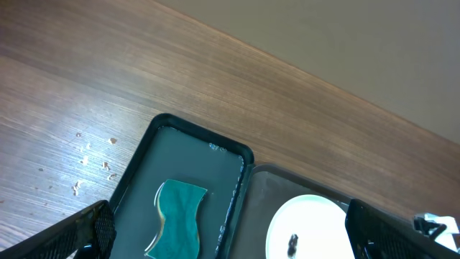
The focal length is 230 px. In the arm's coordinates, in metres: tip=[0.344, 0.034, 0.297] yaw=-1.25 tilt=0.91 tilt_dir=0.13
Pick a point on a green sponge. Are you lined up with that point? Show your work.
Green sponge: pixel (176, 244)
Going straight down, the gripper lands at: (181, 228)
Error right in the picture ≈ -0.005 m
Error up in the picture ≈ -0.022 m
Picture right, in the arm's axes = (cos(yaw), sin(yaw)) = (cos(-1.25), sin(-1.25)) = (0.315, -0.949)
Picture up, in the arm's axes = (-sin(yaw), cos(yaw)) = (0.949, 0.315)
Move = error right · picture right + error up · picture up = -0.005 · (0.315, -0.949) + (-0.022) · (0.949, 0.315) = (-0.022, -0.002) m
New position = tip + move = (0.344, 0.034) + (-0.022, -0.002) = (0.322, 0.032) m
Distance to move = √((-0.022)² + (-0.002)²) = 0.022 m
Lined up (within 0.02 m)? 0.022 ≥ 0.02, so no
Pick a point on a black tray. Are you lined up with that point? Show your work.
Black tray: pixel (185, 154)
Going straight down, the gripper lands at: (181, 228)
Error right in the picture ≈ -0.002 m
Error up in the picture ≈ 0.123 m
Picture right, in the arm's axes = (cos(yaw), sin(yaw)) = (cos(-1.25), sin(-1.25)) = (0.315, -0.949)
Picture up, in the arm's axes = (-sin(yaw), cos(yaw)) = (0.949, 0.315)
Move = error right · picture right + error up · picture up = -0.002 · (0.315, -0.949) + 0.123 · (0.949, 0.315) = (0.116, 0.041) m
New position = tip + move = (0.344, 0.034) + (0.116, 0.041) = (0.460, 0.075) m
Distance to move = √(0.116² + 0.041²) = 0.123 m
Lined up (within 0.02 m)? 0.123 ≥ 0.02, so no
